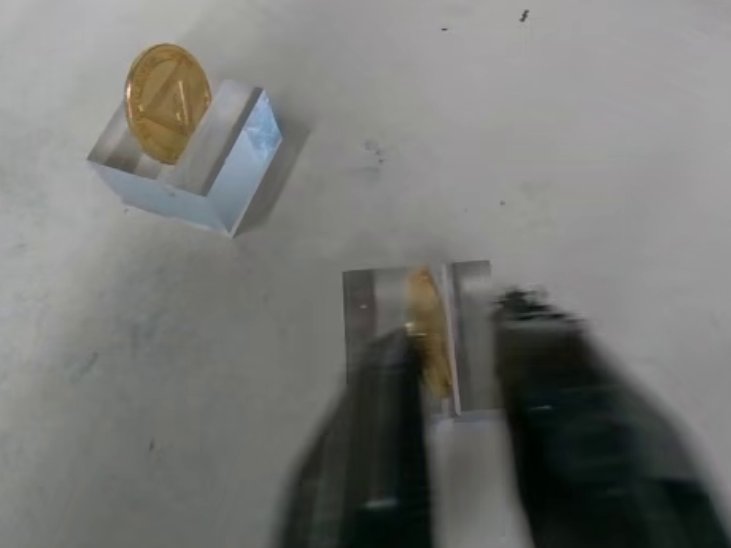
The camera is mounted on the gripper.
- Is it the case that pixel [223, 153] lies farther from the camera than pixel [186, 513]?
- Yes
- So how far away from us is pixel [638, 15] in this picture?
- ~6.8 inches
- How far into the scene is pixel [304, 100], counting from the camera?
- ~6.2 inches
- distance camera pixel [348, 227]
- ~5.7 inches
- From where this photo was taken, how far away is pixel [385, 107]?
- ~6.2 inches
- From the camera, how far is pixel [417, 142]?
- ~6.1 inches
